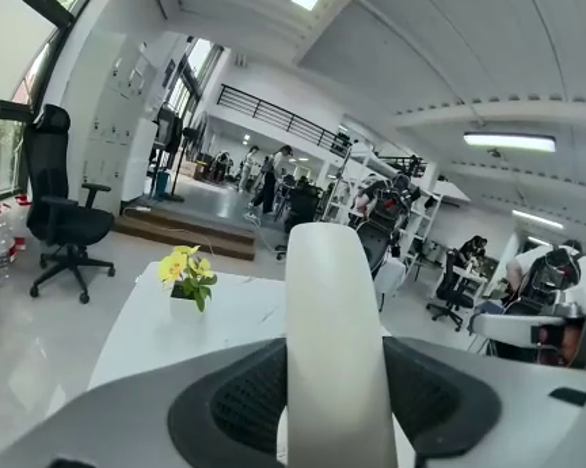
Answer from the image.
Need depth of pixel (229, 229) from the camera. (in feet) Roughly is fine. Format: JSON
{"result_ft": 9}
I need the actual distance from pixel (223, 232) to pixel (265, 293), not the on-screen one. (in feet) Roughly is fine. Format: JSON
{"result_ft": 8}
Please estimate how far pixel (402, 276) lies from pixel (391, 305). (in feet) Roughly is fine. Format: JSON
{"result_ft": 2}
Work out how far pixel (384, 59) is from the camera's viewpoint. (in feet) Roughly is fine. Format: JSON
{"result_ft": 6}
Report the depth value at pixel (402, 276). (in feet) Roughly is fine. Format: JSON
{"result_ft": 7}
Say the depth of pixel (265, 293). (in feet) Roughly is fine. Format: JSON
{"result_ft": 2}
